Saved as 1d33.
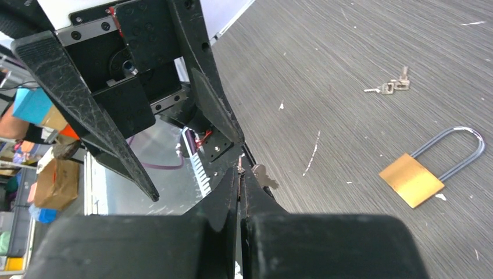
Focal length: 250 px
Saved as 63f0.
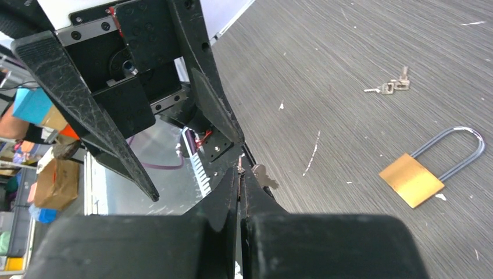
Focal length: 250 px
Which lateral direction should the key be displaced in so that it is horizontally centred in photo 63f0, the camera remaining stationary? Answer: left
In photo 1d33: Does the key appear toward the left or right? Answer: right
